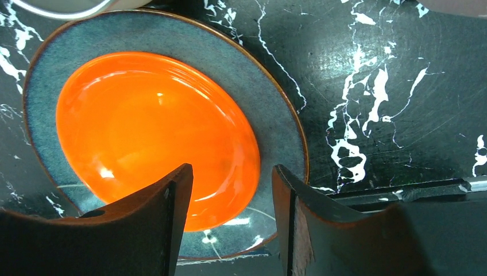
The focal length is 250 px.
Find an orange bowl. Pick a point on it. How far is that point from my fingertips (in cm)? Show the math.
Where the fingertips would meet: at (230, 170), depth ≈ 14.9 cm
Orange bowl: at (147, 117), depth ≈ 18.2 cm
Forward = object depth - fingertip depth = 18.2 - 14.9 = 3.3 cm
Right of the fingertips ≈ -6.2 cm
Down from the fingertips ≈ -3.4 cm
Straight-line distance = √(forward² + right² + down²) = √(3.3² + (-6.2)² + (-3.4)²) = 7.8 cm
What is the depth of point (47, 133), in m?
0.190
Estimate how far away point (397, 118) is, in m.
0.179
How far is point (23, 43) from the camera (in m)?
0.193
